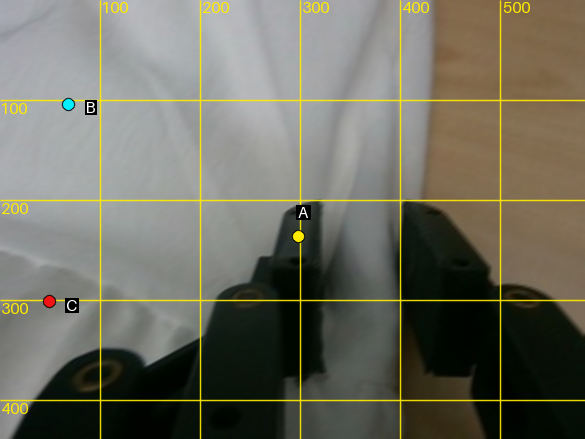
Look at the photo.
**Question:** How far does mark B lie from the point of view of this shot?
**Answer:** 18.1 cm

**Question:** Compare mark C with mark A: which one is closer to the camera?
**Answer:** Mark A

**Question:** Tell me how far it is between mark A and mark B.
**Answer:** 14.8 cm

